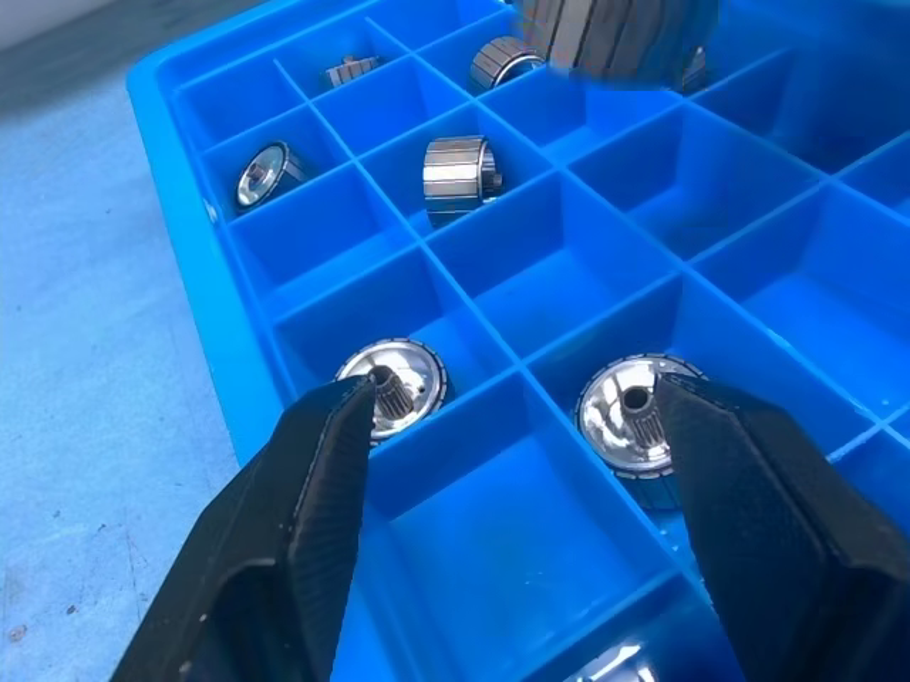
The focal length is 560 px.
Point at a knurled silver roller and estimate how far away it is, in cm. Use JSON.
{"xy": [462, 181], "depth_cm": 20.0}
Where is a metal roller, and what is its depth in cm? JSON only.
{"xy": [504, 57], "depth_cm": 23.5}
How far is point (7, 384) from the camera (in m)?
0.227
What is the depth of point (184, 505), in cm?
17.2
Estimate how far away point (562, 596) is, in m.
0.136
